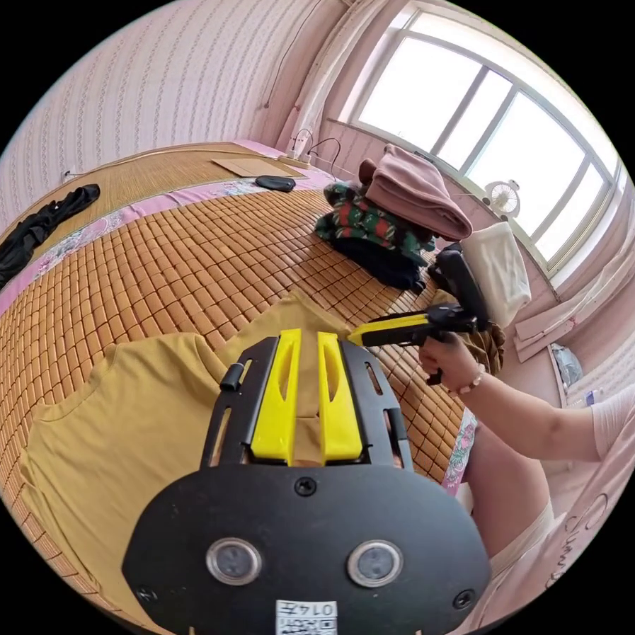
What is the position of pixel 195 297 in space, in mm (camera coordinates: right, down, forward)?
(-200, -35, 291)

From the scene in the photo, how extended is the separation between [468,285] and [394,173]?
29.6 cm

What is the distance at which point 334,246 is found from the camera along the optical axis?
49.9 cm

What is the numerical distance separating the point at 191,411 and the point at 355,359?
218mm

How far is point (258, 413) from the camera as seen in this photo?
0.230ft

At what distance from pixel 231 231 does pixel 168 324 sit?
0.28m

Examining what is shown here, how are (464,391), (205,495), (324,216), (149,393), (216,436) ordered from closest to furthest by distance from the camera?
(205,495) → (216,436) → (149,393) → (464,391) → (324,216)

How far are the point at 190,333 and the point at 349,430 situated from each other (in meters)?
0.27

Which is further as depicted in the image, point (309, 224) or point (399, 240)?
point (309, 224)

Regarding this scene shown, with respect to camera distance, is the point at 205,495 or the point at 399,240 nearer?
the point at 205,495

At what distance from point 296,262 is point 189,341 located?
0.894 ft

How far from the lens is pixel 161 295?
10.56 inches

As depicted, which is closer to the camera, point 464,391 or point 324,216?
point 464,391

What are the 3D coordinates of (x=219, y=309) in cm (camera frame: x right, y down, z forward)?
(-15.5, -1.4, 29.4)

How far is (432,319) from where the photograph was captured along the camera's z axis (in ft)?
0.79

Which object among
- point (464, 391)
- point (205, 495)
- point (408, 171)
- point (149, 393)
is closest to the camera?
point (205, 495)

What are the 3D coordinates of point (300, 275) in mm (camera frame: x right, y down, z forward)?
(-35, -88, 404)

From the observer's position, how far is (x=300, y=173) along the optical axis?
2.883 ft

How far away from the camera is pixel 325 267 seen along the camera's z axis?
0.45 m

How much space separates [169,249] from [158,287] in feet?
0.36

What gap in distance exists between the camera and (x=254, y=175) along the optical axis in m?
0.69

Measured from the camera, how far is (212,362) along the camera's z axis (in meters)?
0.24

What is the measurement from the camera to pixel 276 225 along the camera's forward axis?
493 mm
